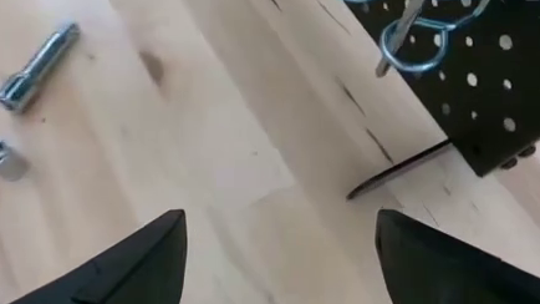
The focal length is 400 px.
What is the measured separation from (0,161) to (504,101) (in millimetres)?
246

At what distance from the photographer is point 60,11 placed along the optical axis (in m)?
0.270

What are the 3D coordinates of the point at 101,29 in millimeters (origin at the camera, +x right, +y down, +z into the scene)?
(-115, -83, 266)

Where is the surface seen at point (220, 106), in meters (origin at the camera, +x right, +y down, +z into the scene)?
(-0.031, -0.028, 0.245)

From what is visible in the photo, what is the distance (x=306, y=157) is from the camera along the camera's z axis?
0.769 feet

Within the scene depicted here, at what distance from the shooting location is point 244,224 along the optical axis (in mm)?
216

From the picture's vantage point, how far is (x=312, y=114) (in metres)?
0.247

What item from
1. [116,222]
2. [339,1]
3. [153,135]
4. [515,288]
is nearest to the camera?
[515,288]

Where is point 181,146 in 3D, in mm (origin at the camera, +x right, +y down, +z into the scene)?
(-52, -3, 233)

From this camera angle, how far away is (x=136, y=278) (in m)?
0.067

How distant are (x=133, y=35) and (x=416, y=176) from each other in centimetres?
20.0

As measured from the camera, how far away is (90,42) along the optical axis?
10.24 inches

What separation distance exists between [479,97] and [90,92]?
8.49 inches

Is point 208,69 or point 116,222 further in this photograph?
point 208,69

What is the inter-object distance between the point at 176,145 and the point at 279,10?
12.2cm

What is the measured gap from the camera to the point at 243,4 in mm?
281

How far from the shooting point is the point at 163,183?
0.223m

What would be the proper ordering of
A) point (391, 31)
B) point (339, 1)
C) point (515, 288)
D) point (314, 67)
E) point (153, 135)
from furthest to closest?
point (339, 1)
point (314, 67)
point (153, 135)
point (391, 31)
point (515, 288)

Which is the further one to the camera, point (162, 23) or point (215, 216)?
point (162, 23)

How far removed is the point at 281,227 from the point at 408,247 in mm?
130

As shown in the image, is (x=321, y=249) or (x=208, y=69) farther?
(x=208, y=69)

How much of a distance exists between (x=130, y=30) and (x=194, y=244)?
15.3 centimetres

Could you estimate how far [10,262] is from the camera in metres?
0.199
